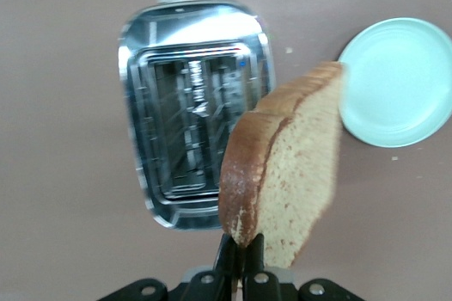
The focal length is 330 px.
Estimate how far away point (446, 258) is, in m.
0.610
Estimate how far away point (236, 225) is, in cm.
13.8
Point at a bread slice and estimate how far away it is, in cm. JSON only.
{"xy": [278, 173], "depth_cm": 15.3}
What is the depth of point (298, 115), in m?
0.156
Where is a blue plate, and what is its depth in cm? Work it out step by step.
Pixel: (402, 62)
Opposite edges: (400, 18), (402, 145)
Size in the image = √((402 - 400)² + (145 - 18)²) = 127 px
Actual size ≈ 19.7 cm
Distance = focal length × actual size / size in the image = 330 × 19.7 / 127 = 51.2 cm
